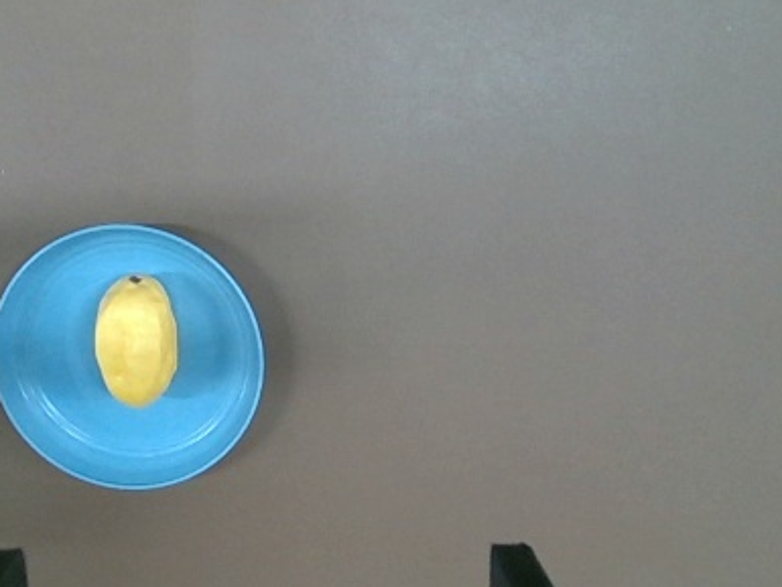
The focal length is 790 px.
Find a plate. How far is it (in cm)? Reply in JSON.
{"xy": [100, 441], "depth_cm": 58.7}
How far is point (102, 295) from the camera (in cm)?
56.9
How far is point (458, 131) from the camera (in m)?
0.547
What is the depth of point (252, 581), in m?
0.615
